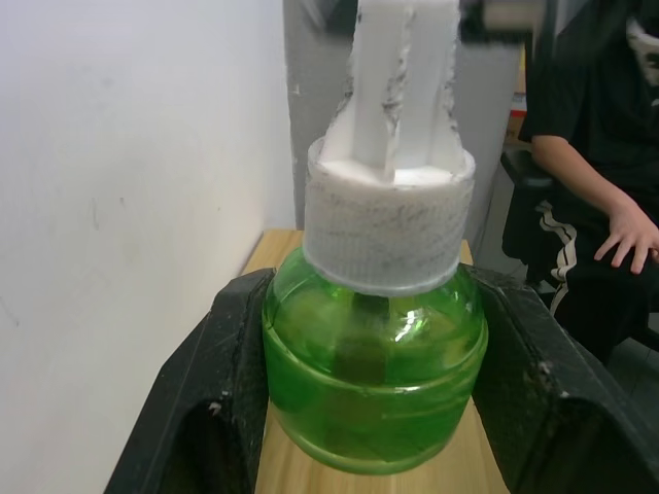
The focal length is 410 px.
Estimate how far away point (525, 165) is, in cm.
98.3
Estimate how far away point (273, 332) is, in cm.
7.1
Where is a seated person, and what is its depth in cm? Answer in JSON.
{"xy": [597, 197], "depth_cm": 87.4}
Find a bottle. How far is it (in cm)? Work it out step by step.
Location: (376, 360)
Edges: (353, 48), (386, 473)
Size in the image = sqrt((386 - 353)**2 + (473 - 48)**2) = 426 px
True size ~ 7.2 cm
Depth = focal length * true size / size in the image = 410 * 7.2 / 426 = 6.9 cm
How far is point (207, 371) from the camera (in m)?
0.061
